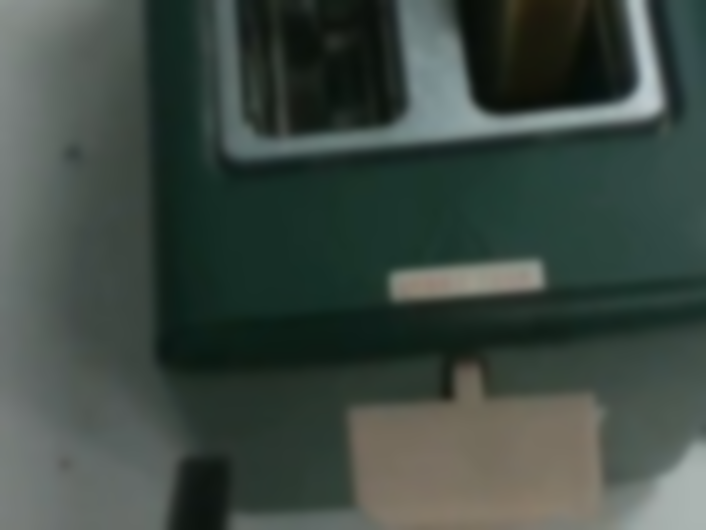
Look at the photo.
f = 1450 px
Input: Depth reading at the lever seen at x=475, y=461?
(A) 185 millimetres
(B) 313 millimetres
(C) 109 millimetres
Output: B
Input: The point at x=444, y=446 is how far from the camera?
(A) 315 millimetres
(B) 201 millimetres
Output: A
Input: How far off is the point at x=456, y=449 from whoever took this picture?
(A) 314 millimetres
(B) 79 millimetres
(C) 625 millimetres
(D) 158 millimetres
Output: A
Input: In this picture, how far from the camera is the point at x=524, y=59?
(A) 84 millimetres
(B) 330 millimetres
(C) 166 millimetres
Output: B
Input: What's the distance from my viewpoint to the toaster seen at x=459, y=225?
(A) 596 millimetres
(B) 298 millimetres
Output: B
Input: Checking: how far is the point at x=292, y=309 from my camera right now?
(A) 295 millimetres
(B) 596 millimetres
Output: A
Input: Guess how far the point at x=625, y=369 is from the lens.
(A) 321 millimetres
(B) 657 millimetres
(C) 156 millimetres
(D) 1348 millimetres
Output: A
